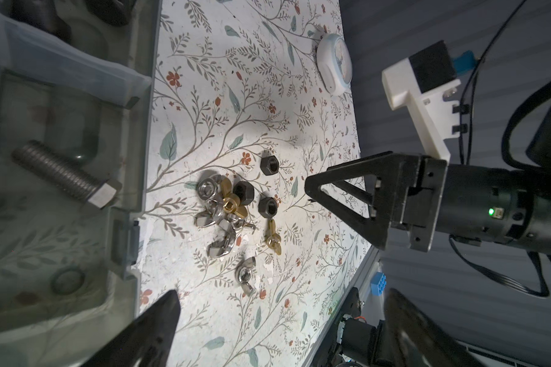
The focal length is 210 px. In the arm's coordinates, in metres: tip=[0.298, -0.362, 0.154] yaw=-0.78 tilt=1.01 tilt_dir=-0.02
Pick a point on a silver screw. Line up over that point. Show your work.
Silver screw: pixel (63, 174)
Spot straight below the gripper: (161, 263)
Error right in the image ≈ -0.067 m
Error up in the image ≈ 0.060 m
Image right, in the arm's axes = (cos(yaw), sin(yaw)) = (cos(-0.78), sin(-0.78)) = (0.711, -0.703)
Image up, in the arm's axes = (-sin(yaw), cos(yaw)) = (0.703, 0.711)
Move = error right × image right + error up × image up = -0.067 × (0.711, -0.703) + 0.060 × (0.703, 0.711) = (-0.005, 0.090) m
New position = tip + move = (0.298, -0.362) + (-0.005, 0.090) = (0.293, -0.272) m
Length of the move = √((-0.005)² + 0.090²) = 0.090 m
Lined up already (within 0.02 m)? 0.090 ≥ 0.02, so no
